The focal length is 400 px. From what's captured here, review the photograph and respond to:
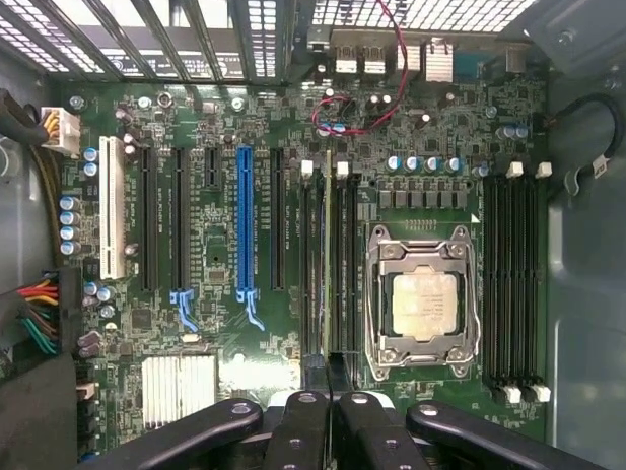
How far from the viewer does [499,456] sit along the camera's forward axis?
0.08m

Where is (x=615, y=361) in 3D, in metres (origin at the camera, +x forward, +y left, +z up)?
(0.227, -0.173, -0.073)

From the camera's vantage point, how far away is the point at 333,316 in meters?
0.26

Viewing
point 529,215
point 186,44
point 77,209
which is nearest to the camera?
point 186,44

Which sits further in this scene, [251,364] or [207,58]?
[251,364]

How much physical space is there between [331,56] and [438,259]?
0.15 meters

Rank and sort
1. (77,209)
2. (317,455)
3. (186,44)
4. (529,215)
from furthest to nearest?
(529,215), (77,209), (186,44), (317,455)

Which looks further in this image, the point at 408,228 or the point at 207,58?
the point at 408,228

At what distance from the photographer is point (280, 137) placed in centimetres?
26.2

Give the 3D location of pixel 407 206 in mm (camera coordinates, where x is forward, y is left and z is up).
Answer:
(269, -63, 19)

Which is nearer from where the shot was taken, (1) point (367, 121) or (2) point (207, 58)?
(2) point (207, 58)

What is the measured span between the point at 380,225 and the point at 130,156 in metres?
0.17

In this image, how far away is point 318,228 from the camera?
0.26 meters

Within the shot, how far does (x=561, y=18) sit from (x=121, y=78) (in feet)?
0.82

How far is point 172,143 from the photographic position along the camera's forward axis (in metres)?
0.26

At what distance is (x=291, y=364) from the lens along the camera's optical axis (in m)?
0.26

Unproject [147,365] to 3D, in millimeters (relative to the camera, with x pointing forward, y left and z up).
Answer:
(245, 103, -82)

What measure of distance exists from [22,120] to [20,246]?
0.07 m

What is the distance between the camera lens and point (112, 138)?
23.7 cm

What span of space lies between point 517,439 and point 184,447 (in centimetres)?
7.3

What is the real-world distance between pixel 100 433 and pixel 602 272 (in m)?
0.33

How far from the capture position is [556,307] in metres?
0.27

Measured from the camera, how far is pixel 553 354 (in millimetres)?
274
